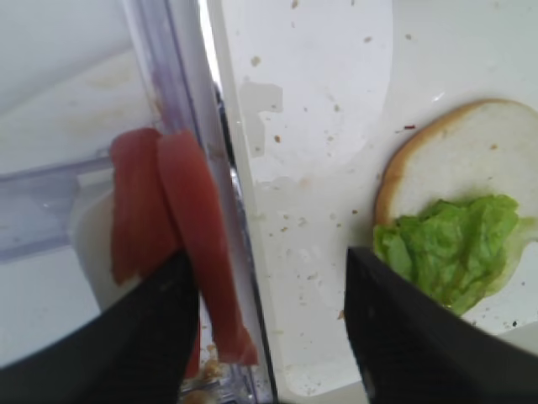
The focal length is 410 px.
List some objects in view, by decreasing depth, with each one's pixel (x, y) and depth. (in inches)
green lettuce leaf: [459, 254]; 7.5 in
round bread slice: [487, 146]; 7.3 in
clear plastic container: [76, 75]; 5.8 in
red tomato slice: [145, 235]; 4.6 in
red tomato slice: [191, 190]; 4.3 in

